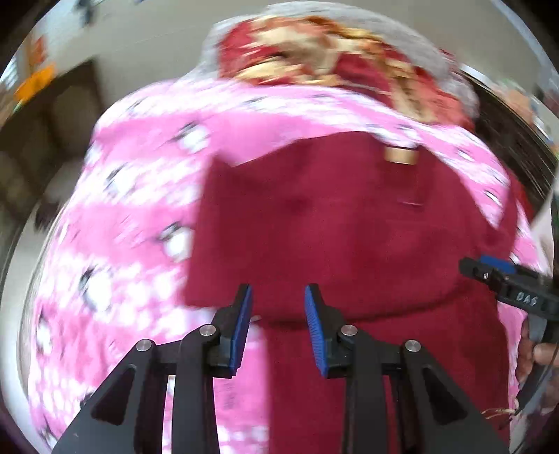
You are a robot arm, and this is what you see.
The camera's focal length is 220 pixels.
### how far between pixel <142, 194> and pixel <236, 246>
In cm, please. Answer in a sentence.
A string stretched from pixel <142, 194> to pixel <236, 246> would measure 14 centimeters.

### Which is the more faraway one, pixel <142, 194> or pixel <236, 246>? Answer in a sentence.
In terms of distance to the camera, between pixel <142, 194> and pixel <236, 246> the larger belongs to pixel <142, 194>.

### Pixel <269, 333> further away than pixel <413, 136>? (yes/no)
No.

### For this image, determine the depth of pixel <159, 200>. In cm, please. Answer in a sentence.
From where the picture was taken, pixel <159, 200> is about 22 centimeters away.

